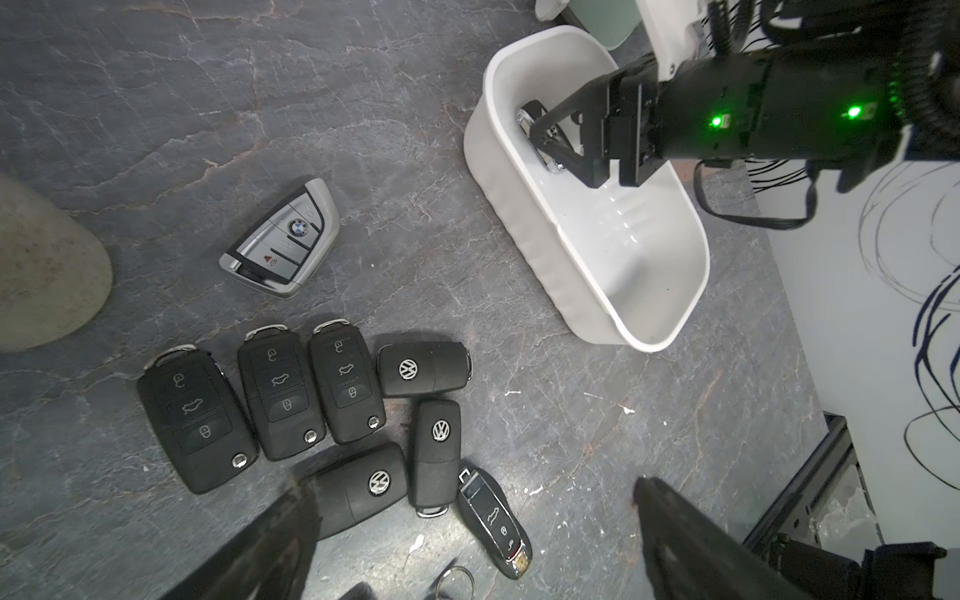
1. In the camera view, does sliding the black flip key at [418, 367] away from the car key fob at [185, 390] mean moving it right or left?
Right
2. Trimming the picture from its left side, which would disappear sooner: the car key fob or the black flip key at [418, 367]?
The car key fob
